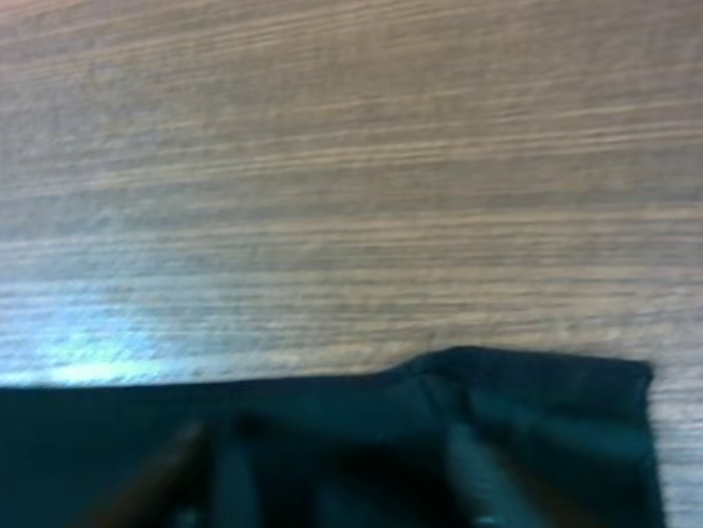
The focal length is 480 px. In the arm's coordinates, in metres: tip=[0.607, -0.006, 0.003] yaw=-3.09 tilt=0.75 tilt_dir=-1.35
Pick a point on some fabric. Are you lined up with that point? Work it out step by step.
Fabric: pixel (8, 464)
Where the gripper would land if it went straight down: (350, 439)
Offset right in the picture ≈ -0.088 m
Offset up in the picture ≈ -0.007 m
Picture right, in the arm's axes = (cos(yaw), sin(yaw)) = (cos(-3.09), sin(-3.09)) = (-0.999, -0.052)
Picture up, in the arm's axes = (-sin(yaw), cos(yaw)) = (0.052, -0.999)
Move = offset right · picture right + offset up · picture up = -0.088 · (-0.999, -0.052) + (-0.007) · (0.052, -0.999) = (0.088, 0.012) m
Target = tip + move = (0.607, -0.006) + (0.088, 0.012) = (0.695, 0.006) m
Distance to move = √(0.088² + 0.012²) = 0.089 m
Lined up (within 0.02 m)? 0.089 ≥ 0.02, so no
